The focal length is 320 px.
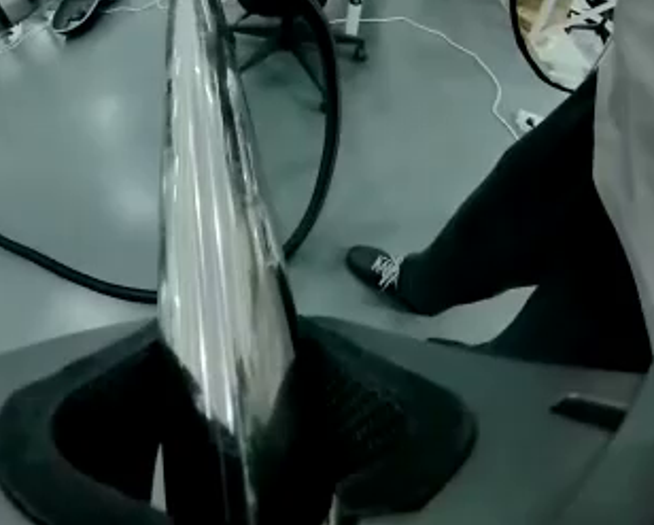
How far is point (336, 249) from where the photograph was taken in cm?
98.3

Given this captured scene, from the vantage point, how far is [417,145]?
3.750ft

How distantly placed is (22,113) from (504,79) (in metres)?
2.326

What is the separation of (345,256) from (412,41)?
1.152 metres

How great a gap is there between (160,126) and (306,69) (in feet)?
2.021

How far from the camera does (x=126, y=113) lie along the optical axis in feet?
3.350

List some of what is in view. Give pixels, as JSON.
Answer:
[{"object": "wand", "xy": [213, 241]}]

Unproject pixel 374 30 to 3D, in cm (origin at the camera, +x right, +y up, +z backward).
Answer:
(30.6, 110.2, -135.5)

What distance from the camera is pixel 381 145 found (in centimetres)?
112.4

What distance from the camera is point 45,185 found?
0.878 m

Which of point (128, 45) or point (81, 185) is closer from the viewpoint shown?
point (81, 185)

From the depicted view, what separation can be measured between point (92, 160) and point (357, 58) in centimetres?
120.5

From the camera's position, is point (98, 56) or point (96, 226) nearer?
point (96, 226)

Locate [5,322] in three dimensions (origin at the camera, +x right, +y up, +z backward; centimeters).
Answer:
(-97.8, -28.0, -73.2)

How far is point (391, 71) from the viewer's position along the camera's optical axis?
4.128 ft

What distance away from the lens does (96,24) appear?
3.899 feet

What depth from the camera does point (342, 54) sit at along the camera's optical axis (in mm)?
1257

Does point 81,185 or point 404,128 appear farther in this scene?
point 404,128
